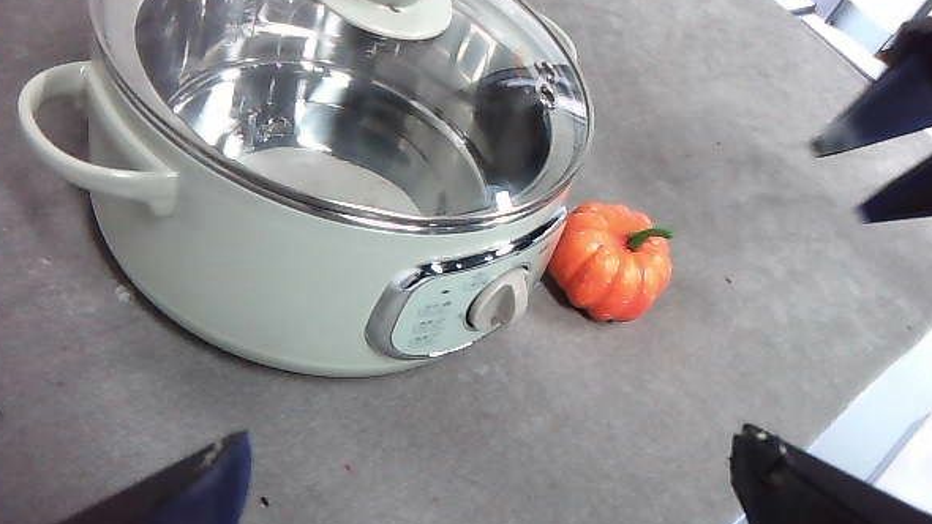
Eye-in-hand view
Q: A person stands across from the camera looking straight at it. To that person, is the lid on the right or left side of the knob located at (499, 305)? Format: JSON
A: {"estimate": "right"}
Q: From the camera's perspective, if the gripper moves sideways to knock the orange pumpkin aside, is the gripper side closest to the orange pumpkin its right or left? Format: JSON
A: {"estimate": "right"}
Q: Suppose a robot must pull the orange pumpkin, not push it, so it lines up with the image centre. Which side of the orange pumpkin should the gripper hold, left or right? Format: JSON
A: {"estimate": "left"}
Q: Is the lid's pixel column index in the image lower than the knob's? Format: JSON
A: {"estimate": "yes"}
